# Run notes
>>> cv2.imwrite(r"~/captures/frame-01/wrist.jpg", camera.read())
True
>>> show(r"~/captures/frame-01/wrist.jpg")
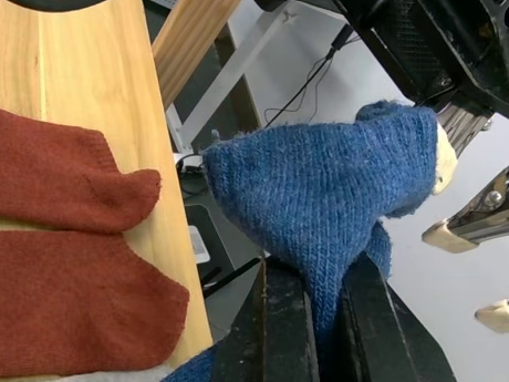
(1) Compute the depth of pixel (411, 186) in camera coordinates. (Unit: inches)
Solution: 3.5
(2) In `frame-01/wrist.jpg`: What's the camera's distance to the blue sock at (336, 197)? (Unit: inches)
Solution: 3.2
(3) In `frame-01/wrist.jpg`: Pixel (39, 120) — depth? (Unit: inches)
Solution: 12.2
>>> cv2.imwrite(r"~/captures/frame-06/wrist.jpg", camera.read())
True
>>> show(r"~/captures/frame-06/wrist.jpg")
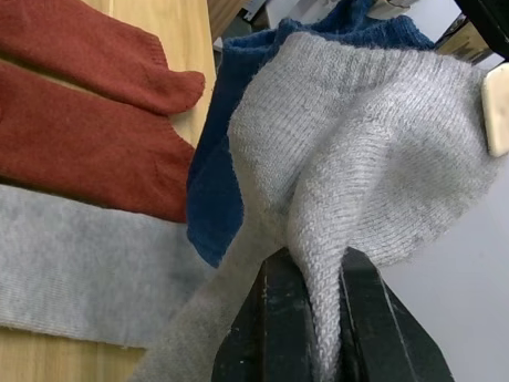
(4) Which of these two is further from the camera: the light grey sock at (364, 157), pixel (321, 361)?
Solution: light grey sock at (364, 157)
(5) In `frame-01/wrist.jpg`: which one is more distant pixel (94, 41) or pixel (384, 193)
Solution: pixel (94, 41)
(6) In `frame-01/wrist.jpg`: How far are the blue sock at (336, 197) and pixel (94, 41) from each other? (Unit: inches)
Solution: 14.6
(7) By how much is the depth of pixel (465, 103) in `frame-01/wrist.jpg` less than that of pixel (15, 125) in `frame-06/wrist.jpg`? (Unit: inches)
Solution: 5.2
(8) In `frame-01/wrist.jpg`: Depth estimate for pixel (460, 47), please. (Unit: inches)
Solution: 4.3
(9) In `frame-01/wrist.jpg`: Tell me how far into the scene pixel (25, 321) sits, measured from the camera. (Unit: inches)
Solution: 9.1
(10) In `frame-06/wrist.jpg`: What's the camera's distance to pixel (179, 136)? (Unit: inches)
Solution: 13.4
